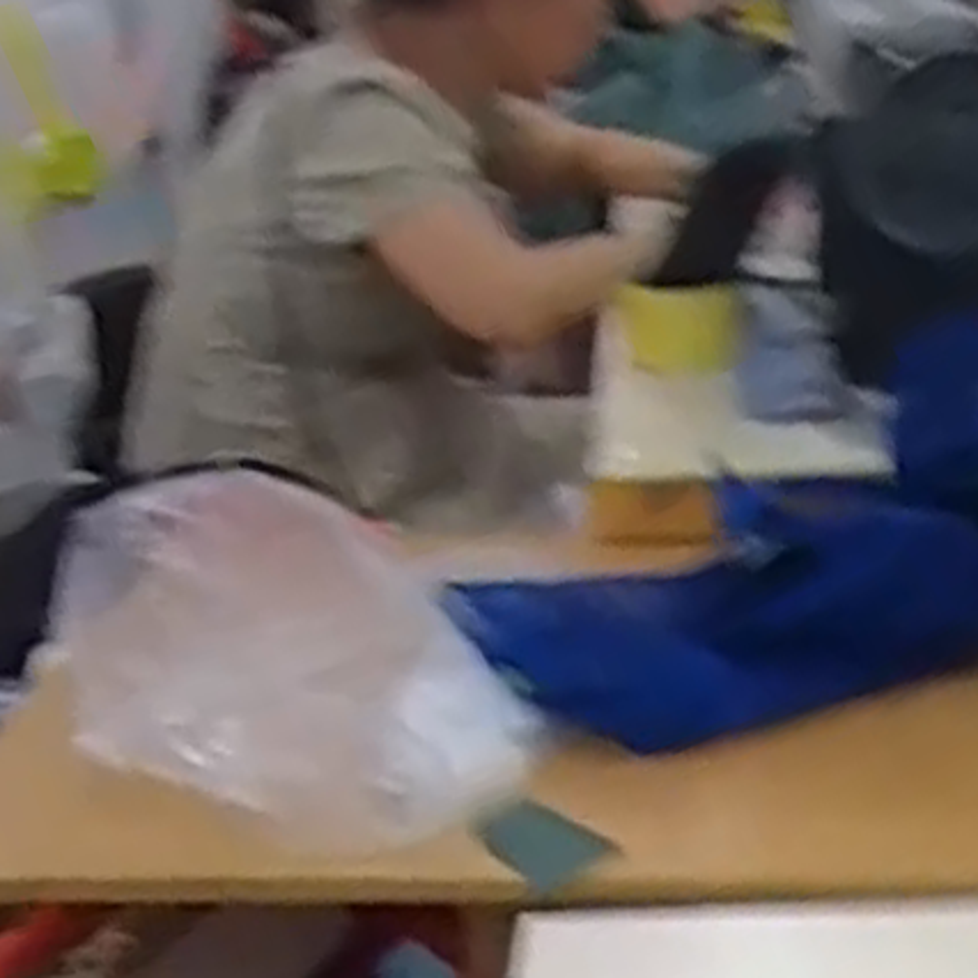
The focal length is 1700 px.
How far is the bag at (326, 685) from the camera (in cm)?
63.9
